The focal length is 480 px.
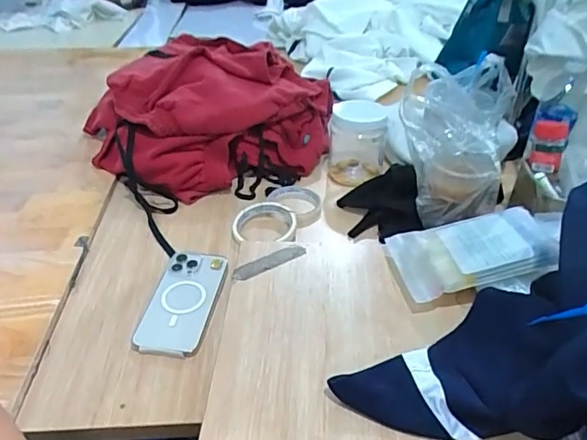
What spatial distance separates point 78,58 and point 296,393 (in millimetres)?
1156

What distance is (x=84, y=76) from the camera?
3.956 feet

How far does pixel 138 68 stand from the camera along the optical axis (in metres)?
0.86

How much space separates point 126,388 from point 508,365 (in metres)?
0.37

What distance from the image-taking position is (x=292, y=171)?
0.85m

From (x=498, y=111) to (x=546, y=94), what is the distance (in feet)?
0.29

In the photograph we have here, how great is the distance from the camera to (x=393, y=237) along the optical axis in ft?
2.03

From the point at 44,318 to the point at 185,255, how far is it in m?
0.18

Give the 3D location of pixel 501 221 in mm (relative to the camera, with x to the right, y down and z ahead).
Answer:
(249, 2, 578)

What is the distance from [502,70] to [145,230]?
0.60 meters

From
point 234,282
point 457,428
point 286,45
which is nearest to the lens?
point 457,428

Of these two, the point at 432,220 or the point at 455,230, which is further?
the point at 432,220

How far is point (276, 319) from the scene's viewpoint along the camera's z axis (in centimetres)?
53.2

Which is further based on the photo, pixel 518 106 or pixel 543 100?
pixel 518 106

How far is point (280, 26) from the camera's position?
1.45 m

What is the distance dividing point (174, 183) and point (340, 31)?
2.508ft

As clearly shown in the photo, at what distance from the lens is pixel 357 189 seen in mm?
807

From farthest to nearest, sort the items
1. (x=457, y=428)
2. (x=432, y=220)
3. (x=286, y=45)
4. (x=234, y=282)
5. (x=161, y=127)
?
(x=286, y=45) → (x=161, y=127) → (x=432, y=220) → (x=234, y=282) → (x=457, y=428)

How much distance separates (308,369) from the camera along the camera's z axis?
47.9cm

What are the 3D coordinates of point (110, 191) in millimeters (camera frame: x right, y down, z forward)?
(-308, -48, 806)

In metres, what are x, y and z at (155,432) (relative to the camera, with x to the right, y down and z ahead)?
(-0.139, 0.213, 0.480)

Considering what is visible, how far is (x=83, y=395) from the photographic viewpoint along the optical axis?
49.5 centimetres

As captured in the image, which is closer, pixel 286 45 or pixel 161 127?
pixel 161 127
